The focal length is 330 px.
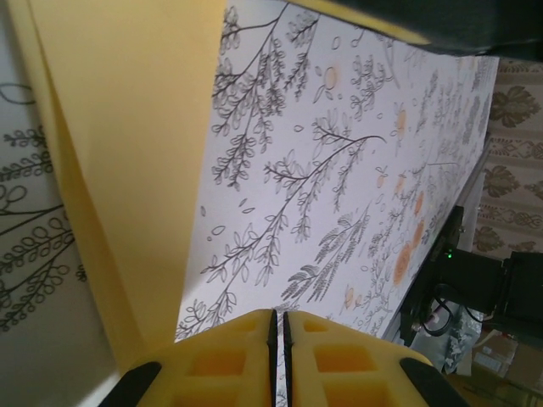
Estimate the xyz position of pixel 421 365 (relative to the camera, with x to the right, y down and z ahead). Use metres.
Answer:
(0.028, 0.030, 0.061)

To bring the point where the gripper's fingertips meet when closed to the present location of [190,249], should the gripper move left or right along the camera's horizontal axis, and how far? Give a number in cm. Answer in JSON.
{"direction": "left", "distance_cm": 2.7}

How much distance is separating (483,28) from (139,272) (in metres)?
0.089

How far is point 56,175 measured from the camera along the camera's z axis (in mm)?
66

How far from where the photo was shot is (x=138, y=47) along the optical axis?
0.071 metres

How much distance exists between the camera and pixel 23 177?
6.2cm

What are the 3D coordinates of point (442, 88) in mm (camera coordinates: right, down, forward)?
(137, -94, 268)

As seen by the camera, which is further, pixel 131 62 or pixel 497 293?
pixel 497 293

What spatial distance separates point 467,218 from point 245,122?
1.826ft

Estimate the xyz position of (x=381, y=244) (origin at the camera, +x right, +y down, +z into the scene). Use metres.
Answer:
(0.076, 0.029, 0.235)

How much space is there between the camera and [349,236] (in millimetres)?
187

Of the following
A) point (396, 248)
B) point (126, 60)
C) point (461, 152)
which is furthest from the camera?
point (461, 152)

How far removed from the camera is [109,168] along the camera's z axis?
0.238 ft

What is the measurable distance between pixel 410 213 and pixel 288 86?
0.651 ft

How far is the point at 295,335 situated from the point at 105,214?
0.166 ft

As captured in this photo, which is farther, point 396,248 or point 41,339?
point 396,248

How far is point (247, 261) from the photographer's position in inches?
4.73

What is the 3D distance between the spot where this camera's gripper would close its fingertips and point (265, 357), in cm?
2.9

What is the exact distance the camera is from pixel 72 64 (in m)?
0.062

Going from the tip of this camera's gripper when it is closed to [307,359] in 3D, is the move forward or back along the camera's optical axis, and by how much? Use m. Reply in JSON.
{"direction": "back", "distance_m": 0.029}

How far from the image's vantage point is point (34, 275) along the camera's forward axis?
0.219ft

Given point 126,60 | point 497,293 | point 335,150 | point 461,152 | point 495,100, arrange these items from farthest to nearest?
point 495,100, point 461,152, point 497,293, point 335,150, point 126,60

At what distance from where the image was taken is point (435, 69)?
0.796 ft

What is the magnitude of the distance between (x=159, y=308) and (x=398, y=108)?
176mm

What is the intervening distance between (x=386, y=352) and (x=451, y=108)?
303 mm

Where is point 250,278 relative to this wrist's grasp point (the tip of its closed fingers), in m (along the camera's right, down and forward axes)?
(-0.011, -0.006, 0.031)

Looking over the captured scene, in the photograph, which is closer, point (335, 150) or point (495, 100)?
point (335, 150)
